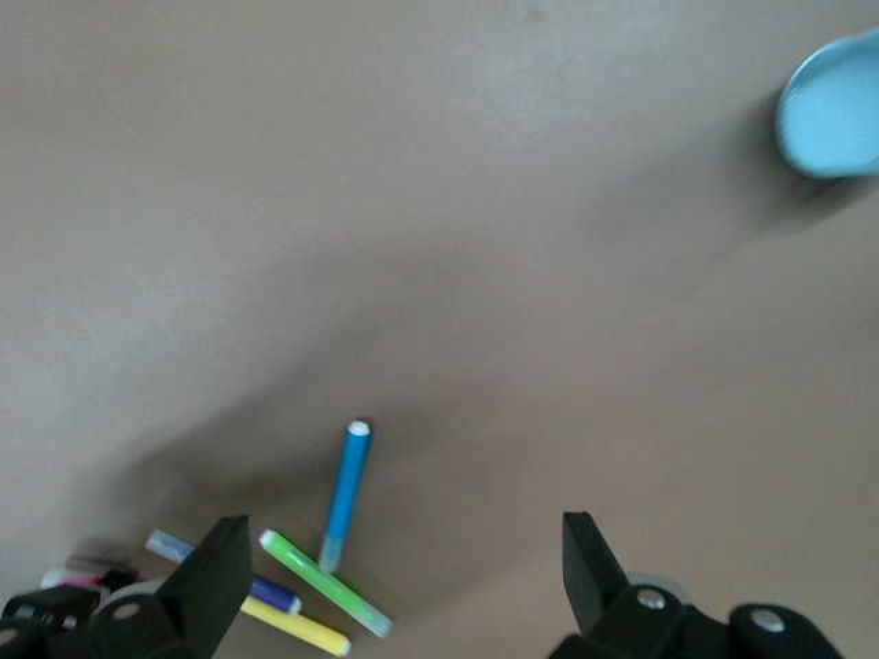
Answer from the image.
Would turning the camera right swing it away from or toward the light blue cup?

toward

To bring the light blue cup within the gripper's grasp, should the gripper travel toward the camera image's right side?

yes

